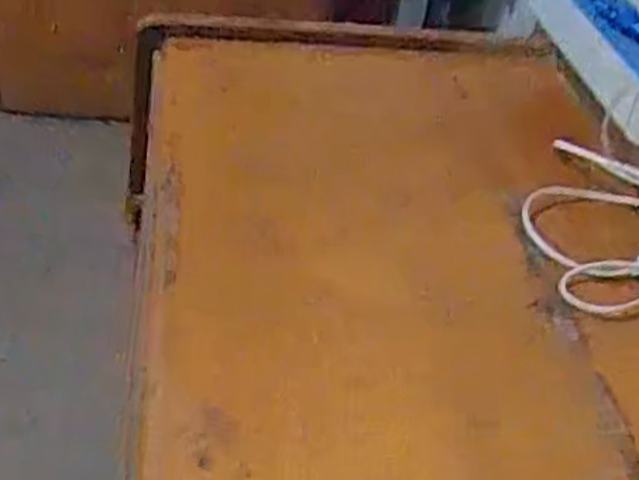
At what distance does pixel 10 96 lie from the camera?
7.257ft

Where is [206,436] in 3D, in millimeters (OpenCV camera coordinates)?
(-71, 123, 557)

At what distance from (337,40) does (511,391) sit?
50.3 centimetres

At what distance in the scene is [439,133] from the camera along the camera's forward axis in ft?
3.22

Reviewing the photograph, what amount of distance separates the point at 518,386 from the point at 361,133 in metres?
0.45

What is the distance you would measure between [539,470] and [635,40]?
0.44 metres

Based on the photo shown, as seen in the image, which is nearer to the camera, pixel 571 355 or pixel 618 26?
pixel 571 355

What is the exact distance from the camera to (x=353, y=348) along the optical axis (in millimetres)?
622

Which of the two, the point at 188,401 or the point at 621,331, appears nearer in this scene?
the point at 188,401

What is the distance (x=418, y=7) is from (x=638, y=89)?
771 millimetres

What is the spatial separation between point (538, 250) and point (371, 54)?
32.2 cm

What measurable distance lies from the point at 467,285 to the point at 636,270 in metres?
0.15

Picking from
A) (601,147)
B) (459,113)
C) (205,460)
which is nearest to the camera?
(205,460)

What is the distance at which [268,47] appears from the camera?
37.73 inches

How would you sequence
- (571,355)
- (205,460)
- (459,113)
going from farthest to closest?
(459,113) → (571,355) → (205,460)

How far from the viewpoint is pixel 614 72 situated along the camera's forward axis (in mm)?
857

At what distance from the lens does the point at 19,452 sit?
57.0 centimetres

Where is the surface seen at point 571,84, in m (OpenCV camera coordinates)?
(0.247, -0.151, 0.918)

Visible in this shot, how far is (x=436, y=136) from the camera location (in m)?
0.99

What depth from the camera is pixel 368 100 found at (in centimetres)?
98.2

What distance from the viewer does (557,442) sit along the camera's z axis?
0.60 m

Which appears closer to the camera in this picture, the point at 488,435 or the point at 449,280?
the point at 488,435

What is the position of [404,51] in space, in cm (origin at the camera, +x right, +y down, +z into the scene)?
(8.7, -19.4, 97.0)
